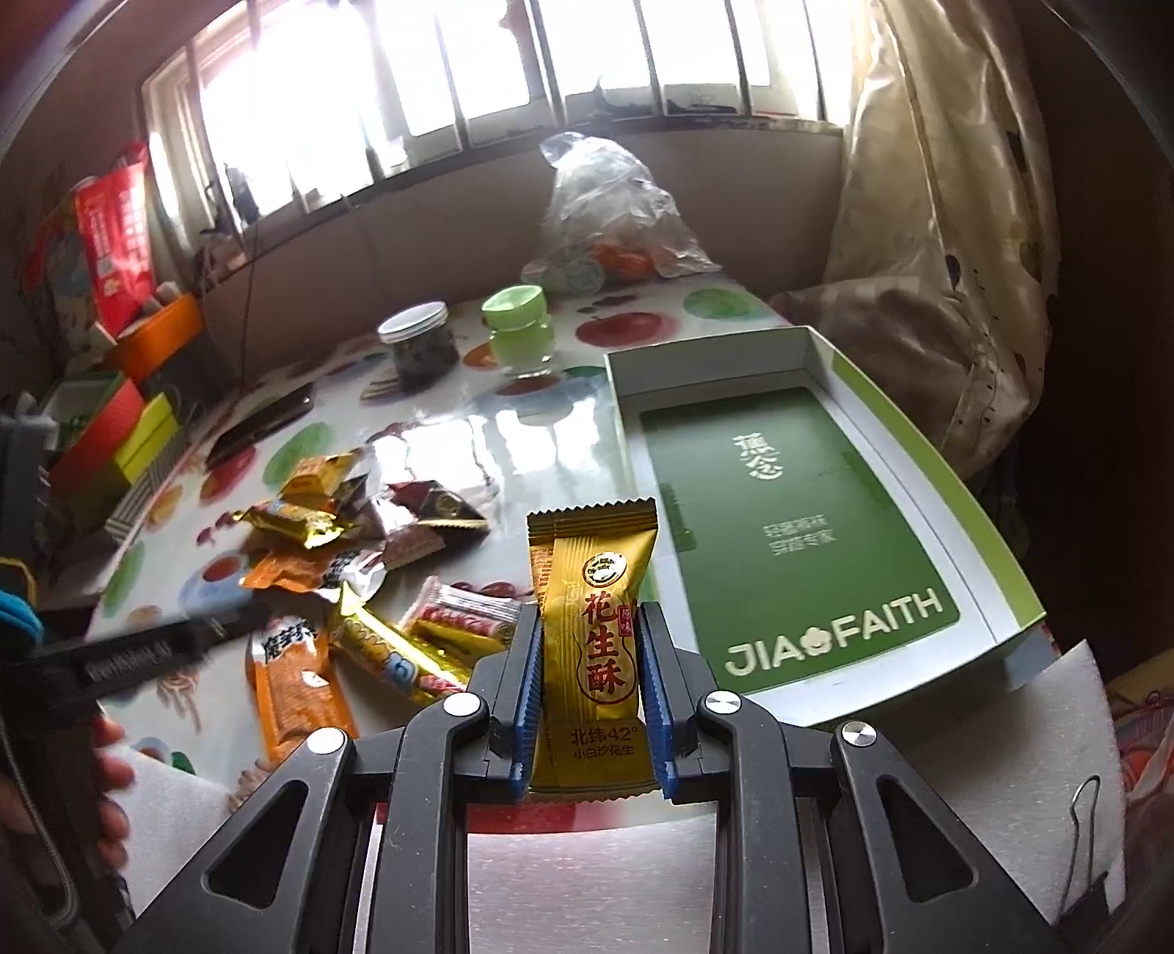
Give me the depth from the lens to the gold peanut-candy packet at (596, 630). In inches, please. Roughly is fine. 4 in
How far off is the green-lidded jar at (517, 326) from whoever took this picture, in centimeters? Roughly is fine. 34 cm
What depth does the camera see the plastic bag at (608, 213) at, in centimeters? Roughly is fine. 42 cm
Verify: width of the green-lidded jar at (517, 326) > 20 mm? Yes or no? yes
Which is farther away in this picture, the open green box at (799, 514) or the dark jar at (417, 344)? the dark jar
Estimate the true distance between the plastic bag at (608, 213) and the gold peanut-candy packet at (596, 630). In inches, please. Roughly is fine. 19 in
